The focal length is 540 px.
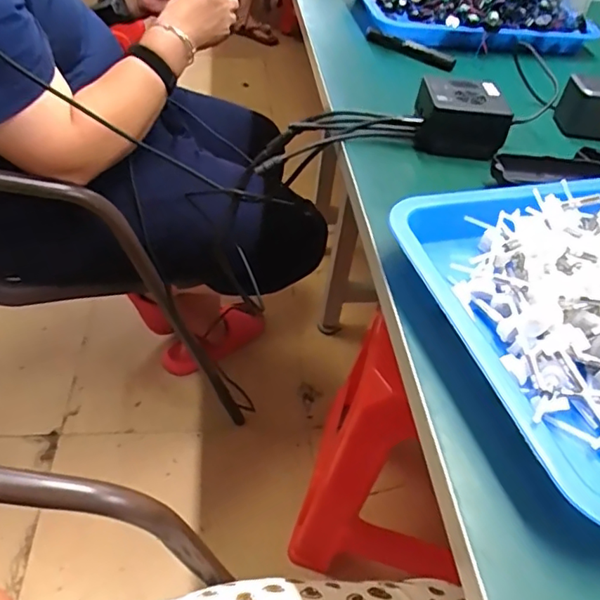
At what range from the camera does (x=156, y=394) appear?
120.4 centimetres

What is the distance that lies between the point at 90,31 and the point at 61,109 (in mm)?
187

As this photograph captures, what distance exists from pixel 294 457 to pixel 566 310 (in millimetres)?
860

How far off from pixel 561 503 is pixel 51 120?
0.625 meters

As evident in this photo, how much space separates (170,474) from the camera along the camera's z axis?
1.051 meters

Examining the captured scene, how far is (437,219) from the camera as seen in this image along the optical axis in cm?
41.1

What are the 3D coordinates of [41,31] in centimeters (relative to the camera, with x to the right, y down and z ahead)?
(-31.0, -32.2, 65.1)

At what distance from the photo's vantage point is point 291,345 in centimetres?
132.5

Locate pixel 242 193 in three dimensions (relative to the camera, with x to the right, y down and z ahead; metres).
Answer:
(-0.066, -0.123, 0.626)

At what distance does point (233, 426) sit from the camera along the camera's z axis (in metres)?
1.158

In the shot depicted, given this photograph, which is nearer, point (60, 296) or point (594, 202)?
point (594, 202)

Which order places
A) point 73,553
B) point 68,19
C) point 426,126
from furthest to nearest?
point 73,553 > point 68,19 > point 426,126

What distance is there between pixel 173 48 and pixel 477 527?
0.687 meters

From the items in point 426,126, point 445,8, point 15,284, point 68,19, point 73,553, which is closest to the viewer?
point 426,126

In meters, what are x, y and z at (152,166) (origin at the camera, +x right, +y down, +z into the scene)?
(-0.201, -0.183, 0.741)

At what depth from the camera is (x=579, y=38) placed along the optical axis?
0.757 meters

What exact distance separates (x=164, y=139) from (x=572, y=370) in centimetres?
80.5

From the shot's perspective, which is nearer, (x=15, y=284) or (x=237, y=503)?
(x=15, y=284)

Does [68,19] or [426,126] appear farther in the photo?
[68,19]

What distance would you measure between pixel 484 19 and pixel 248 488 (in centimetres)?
88.2

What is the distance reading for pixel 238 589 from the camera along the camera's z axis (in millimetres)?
457

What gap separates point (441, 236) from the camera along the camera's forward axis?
0.416 m

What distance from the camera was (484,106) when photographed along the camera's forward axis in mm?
507
